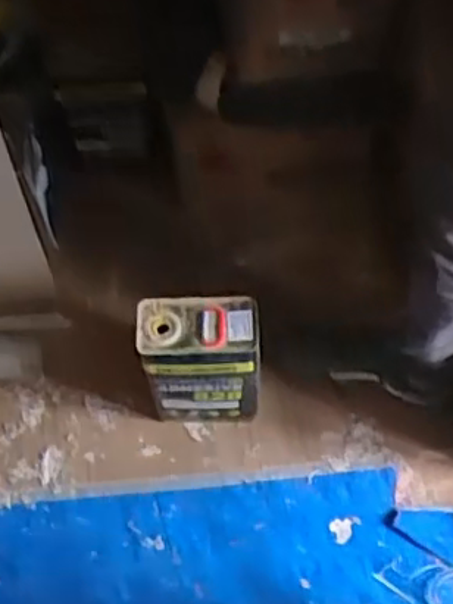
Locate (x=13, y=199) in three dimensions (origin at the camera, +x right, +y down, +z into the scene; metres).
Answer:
(-0.347, -0.161, 1.404)

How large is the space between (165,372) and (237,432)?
23.6 cm

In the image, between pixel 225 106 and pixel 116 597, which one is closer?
pixel 116 597

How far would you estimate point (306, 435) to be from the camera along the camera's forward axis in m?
1.392

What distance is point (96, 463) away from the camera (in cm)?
138.7

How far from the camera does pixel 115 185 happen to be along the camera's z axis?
5.667 feet

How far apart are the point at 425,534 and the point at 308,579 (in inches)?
8.09

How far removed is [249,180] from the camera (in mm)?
1579

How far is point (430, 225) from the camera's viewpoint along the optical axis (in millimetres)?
1239

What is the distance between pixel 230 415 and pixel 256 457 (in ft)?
0.283

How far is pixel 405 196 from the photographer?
1.297m

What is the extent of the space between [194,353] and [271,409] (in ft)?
0.912

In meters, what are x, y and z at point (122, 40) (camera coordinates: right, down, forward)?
(-0.179, -0.447, 1.536)

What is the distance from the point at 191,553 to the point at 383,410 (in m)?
0.427

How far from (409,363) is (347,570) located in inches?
13.48

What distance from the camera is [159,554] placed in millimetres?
1272

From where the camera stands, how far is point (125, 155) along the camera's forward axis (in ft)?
5.542

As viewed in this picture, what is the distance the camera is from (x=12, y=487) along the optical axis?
4.455 ft

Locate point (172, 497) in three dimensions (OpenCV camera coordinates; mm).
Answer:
(-89, 327, 1342)
